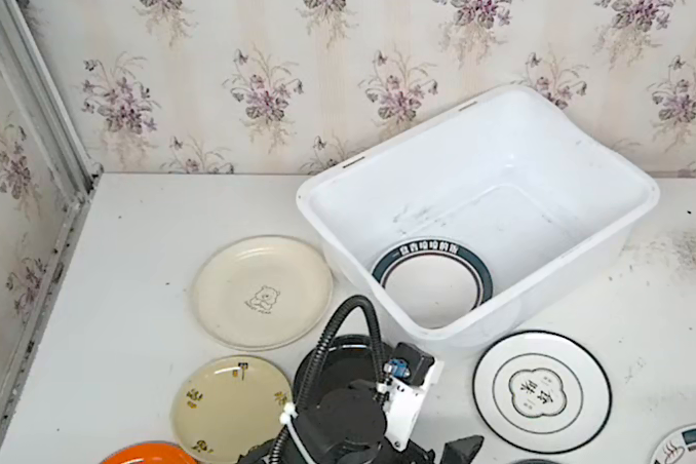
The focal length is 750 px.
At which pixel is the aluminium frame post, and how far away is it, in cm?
(85, 170), 124.1 cm
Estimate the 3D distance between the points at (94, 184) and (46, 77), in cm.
19.9
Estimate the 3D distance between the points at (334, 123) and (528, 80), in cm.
31.8
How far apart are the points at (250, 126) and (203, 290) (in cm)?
29.6
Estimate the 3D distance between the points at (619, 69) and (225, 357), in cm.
72.9
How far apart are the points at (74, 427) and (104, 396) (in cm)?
5.1
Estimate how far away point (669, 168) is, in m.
1.29
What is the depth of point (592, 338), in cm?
103.9
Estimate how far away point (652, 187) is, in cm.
103.1
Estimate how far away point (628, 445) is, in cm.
94.4
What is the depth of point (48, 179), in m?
1.19
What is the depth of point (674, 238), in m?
1.17
